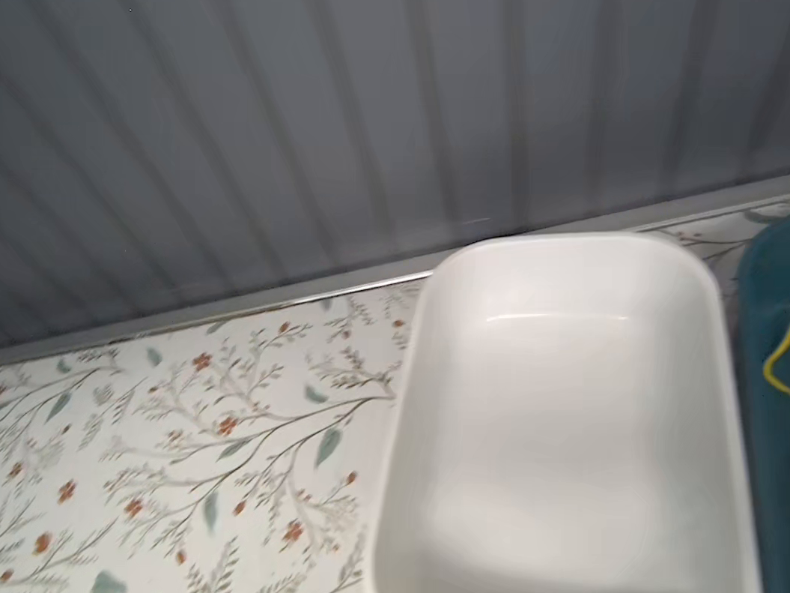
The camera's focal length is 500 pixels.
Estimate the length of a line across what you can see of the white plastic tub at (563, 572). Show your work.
True span ~ 16.4 cm
Edge pixels: (381, 495), (746, 482)
Span in pixels = sqrt((746 - 381)**2 + (495 - 482)**2) = 365 px
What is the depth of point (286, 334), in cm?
43.4
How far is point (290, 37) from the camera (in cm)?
32.4
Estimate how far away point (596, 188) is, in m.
0.41
